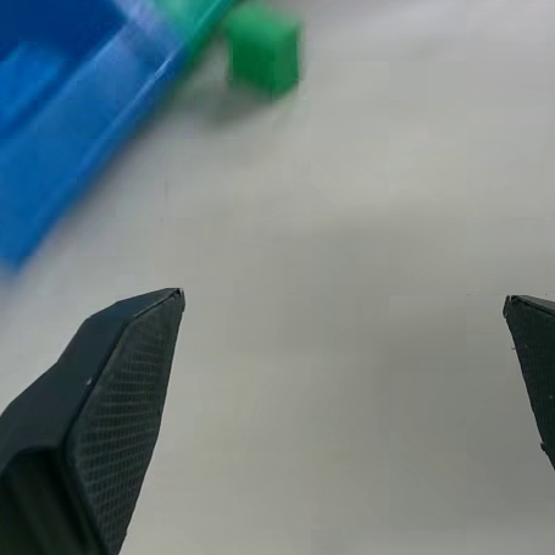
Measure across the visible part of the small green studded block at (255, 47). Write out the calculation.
True size ≈ 3.4 cm
Edges: (229, 47), (300, 49)
Size in the image = √((300 - 229)² + (49 - 47)²) = 71 px
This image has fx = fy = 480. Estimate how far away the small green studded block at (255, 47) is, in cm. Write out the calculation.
Depth = focal length × true size / size in the image = 480 × 3.4 / 71 = 23.0 cm
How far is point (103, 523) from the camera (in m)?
0.064
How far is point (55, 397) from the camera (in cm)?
6.1
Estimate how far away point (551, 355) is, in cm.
8.5
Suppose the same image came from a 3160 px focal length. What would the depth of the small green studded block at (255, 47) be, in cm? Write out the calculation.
Depth = focal length × true size / size in the image = 3160 × 3.4 / 71 = 151.3 cm
